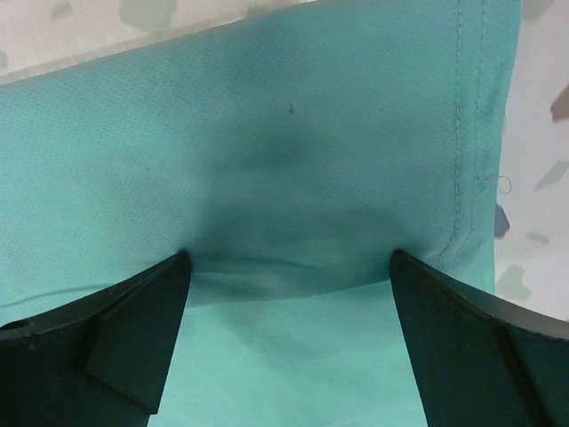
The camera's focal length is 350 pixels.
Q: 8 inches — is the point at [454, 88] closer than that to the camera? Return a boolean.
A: True
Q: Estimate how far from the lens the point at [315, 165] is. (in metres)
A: Approximately 0.131 metres.
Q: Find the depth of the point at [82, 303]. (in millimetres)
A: Approximately 89 millimetres.
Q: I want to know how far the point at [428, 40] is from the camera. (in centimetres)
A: Approximately 11.4 centimetres.
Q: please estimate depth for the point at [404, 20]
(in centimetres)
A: Approximately 11.2 centimetres.
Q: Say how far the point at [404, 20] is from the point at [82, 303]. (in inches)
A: Approximately 5.0 inches.
